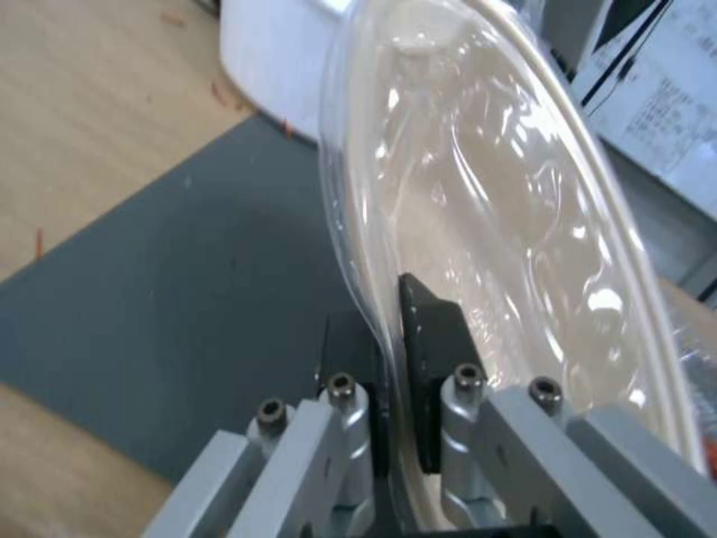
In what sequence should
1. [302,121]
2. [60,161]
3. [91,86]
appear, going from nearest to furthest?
[60,161] → [91,86] → [302,121]

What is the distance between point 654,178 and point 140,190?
2.851m

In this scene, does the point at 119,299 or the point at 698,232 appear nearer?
the point at 119,299

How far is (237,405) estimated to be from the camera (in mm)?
150

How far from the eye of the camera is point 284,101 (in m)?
0.312

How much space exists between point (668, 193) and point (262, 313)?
124.20 inches

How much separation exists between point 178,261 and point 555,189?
19.9 centimetres

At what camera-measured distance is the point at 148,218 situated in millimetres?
193

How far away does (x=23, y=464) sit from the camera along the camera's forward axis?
110 mm

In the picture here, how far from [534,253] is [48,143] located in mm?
269

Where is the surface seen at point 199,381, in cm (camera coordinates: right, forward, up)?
(-6.5, 14.9, -3.3)

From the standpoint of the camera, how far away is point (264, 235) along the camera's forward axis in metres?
0.226

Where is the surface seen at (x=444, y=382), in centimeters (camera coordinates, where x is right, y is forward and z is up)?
(2.3, 9.8, -2.2)

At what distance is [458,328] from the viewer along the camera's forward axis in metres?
0.111

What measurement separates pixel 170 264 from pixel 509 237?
6.93 inches

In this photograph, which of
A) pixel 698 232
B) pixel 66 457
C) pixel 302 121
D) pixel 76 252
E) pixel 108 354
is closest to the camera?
pixel 66 457

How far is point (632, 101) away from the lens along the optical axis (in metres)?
2.090

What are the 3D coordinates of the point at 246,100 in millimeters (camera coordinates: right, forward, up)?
(-105, 339, 121)

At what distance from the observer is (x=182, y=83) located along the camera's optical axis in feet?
1.006

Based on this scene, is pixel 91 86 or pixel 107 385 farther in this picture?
pixel 91 86

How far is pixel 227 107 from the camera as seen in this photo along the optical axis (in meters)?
0.312

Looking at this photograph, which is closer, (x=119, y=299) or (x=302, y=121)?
(x=119, y=299)

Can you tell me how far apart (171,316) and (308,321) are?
6.7cm
